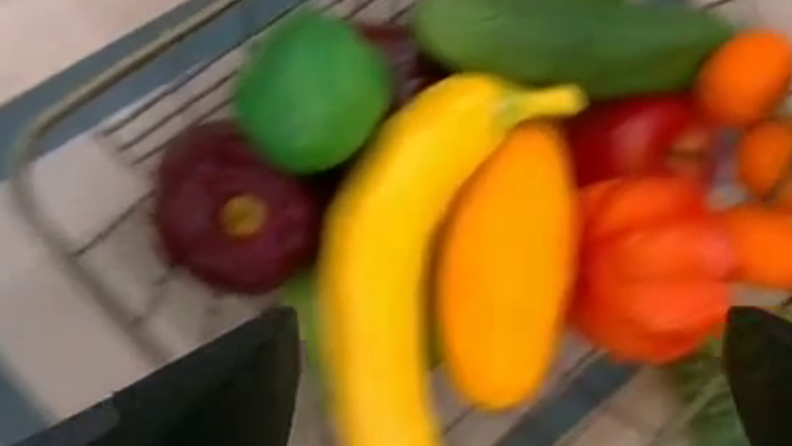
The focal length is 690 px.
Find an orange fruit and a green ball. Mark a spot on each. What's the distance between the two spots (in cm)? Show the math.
Orange fruit: at (504, 264), depth ~ 24.3 cm
Green ball: at (311, 90), depth ~ 20.4 cm
Difference across the image ~ 8.1 cm
Depth difference = 24.3 - 20.4 = 3.9 cm
Straight-line distance = sqrt(difference across the image**2 + depth difference**2) = sqrt(8.1**2 + 3.9**2) = 9.0 cm
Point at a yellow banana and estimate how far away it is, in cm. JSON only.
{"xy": [389, 289], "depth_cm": 23.4}
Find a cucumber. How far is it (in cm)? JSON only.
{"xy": [580, 37], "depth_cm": 26.5}
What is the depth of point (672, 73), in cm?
29.6
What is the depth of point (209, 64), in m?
0.31
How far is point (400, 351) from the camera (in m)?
0.24
